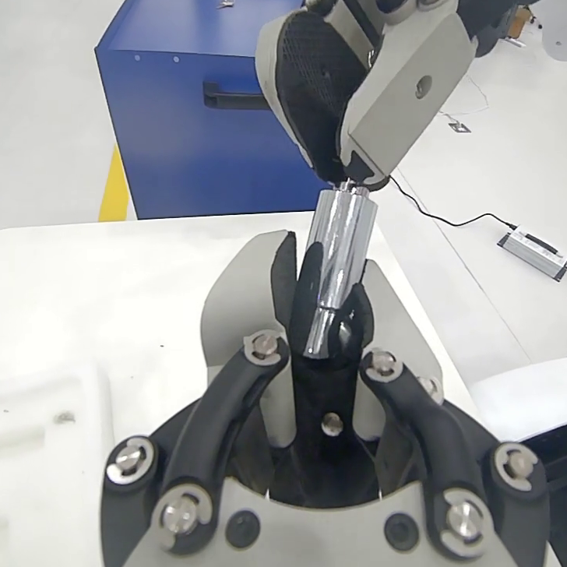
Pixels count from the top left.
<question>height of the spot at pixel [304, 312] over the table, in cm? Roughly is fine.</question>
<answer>30 cm</answer>
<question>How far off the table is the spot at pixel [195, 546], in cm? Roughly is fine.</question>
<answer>31 cm</answer>
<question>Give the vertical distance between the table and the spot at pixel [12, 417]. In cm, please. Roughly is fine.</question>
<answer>3 cm</answer>
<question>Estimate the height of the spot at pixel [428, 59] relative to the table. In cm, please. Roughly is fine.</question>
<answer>36 cm</answer>
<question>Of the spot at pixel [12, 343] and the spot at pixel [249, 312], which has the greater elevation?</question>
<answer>The spot at pixel [249, 312]</answer>
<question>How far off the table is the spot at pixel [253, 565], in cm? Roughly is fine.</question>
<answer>31 cm</answer>
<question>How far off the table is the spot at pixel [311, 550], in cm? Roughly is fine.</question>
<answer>31 cm</answer>
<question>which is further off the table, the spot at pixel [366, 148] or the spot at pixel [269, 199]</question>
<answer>The spot at pixel [366, 148]</answer>
